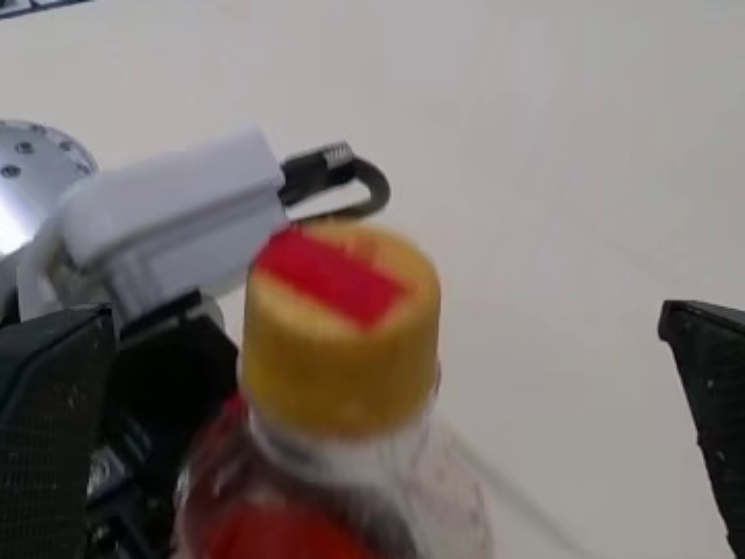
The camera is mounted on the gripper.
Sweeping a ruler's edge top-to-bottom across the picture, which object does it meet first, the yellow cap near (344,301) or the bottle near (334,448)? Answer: The yellow cap
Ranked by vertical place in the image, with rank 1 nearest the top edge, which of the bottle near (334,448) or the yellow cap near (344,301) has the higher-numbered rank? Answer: The bottle
